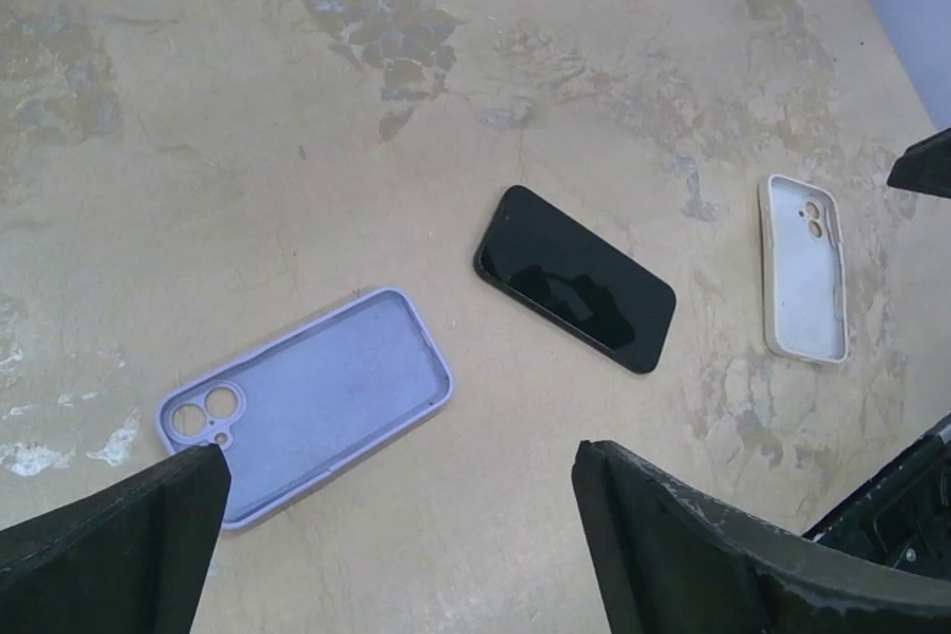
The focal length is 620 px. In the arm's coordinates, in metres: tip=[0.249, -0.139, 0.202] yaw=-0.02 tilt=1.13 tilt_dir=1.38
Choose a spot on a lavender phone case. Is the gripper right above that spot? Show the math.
Lavender phone case: at (335, 387)
Spot straight below the gripper: (297, 488)
Gap right in the image ≈ 0.018 m
Gap up in the image ≈ 0.055 m
Image right, in the arm's axes = (cos(yaw), sin(yaw)) = (cos(-0.02), sin(-0.02)) = (1.000, -0.020)
Image up, in the arm's axes = (-sin(yaw), cos(yaw)) = (0.020, 1.000)
Move = gap right × image right + gap up × image up = 0.018 × (1.000, -0.020) + 0.055 × (0.020, 1.000) = (0.019, 0.055) m
New position = tip + move = (0.249, -0.139) + (0.019, 0.055) = (0.268, -0.084) m
Distance to move = √(0.019² + 0.055²) = 0.058 m
Lined up (within 0.02 m)? 0.058 ≥ 0.02, so no
